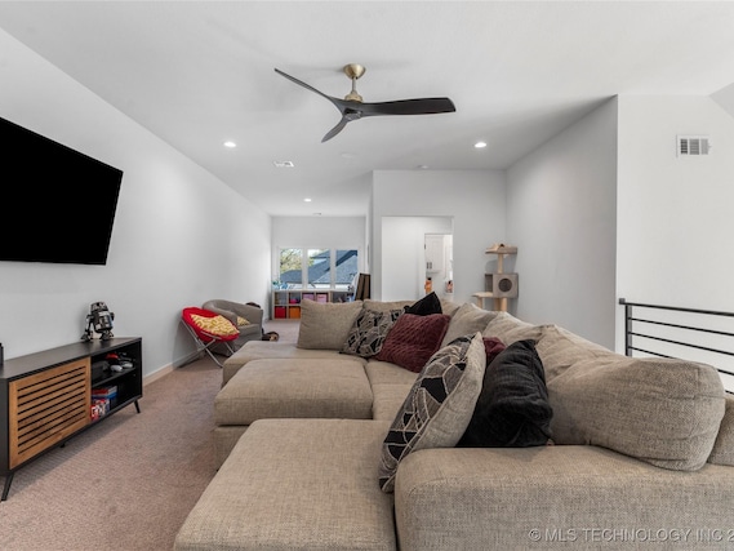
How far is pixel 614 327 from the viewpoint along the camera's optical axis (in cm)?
325

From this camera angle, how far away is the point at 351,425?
160 centimetres

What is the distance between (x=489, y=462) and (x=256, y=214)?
25.5 ft

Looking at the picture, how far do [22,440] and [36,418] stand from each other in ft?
0.39

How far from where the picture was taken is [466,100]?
10.6 ft

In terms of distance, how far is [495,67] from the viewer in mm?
2722

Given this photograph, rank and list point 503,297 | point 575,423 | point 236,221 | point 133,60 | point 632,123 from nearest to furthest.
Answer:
point 575,423, point 133,60, point 632,123, point 503,297, point 236,221

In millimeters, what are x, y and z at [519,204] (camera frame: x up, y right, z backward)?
(936, 1992, -5088)

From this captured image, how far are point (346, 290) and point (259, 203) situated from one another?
122 inches

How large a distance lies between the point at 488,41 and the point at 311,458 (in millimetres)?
2548

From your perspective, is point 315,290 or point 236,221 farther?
point 315,290

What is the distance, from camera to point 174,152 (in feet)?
14.2

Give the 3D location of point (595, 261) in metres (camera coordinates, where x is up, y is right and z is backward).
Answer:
(0.13, 2.05, -3.52)

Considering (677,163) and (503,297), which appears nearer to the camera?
(677,163)

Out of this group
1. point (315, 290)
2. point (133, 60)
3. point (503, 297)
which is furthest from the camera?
point (315, 290)

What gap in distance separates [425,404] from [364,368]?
5.39 ft

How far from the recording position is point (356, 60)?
2552 mm

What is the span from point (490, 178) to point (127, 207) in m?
4.58

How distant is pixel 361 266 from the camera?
386 inches

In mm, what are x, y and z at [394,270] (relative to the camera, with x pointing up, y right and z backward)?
(93, 473, -6909)

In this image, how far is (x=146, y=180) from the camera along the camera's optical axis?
12.3ft

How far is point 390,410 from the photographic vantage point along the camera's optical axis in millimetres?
1901

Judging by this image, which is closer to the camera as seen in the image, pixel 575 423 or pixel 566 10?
pixel 575 423
